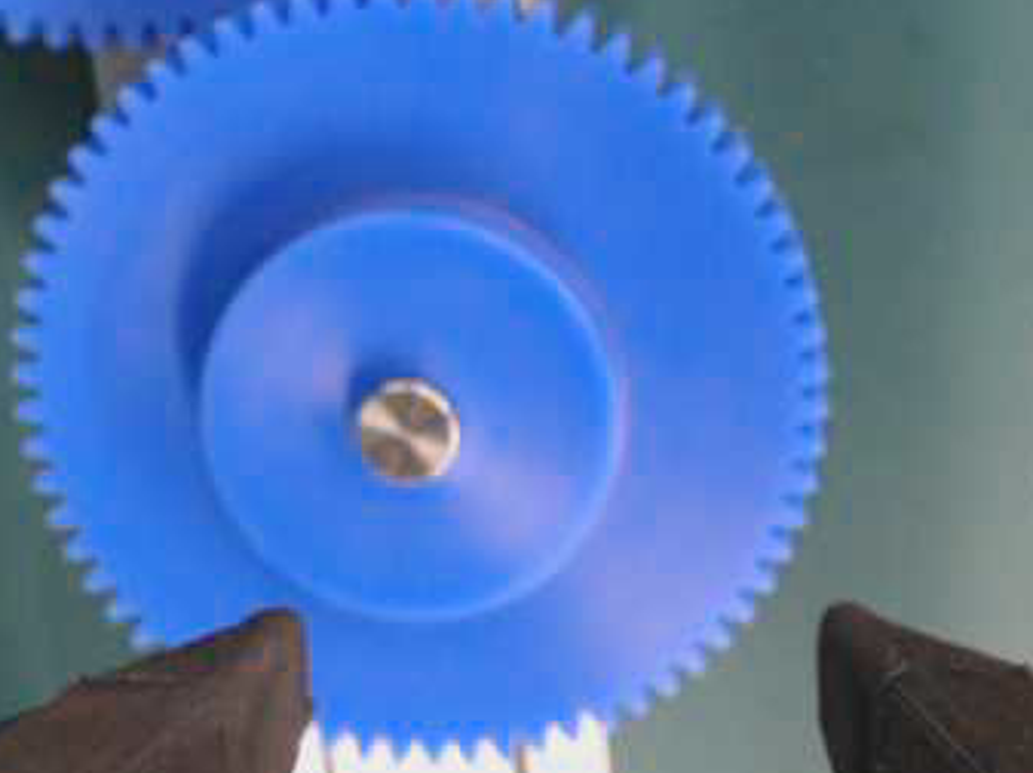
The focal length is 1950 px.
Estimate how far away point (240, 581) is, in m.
0.253
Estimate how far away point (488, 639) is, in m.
0.256
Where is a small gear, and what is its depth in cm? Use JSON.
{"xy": [421, 342], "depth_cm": 23.4}
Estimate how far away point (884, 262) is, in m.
0.310
